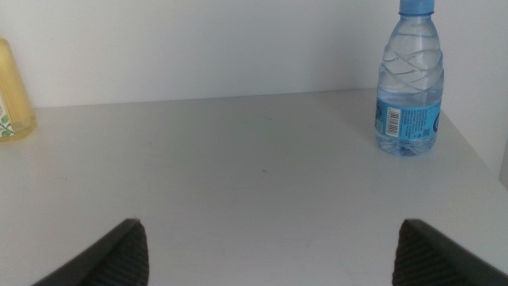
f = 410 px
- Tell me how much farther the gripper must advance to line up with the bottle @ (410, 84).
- 30.3 cm
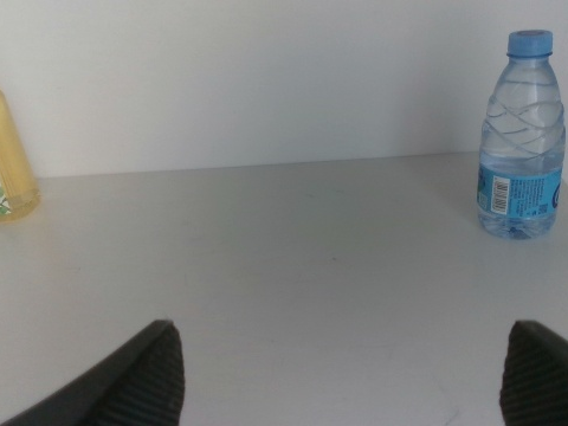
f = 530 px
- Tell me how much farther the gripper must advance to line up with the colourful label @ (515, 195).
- 30.3 cm
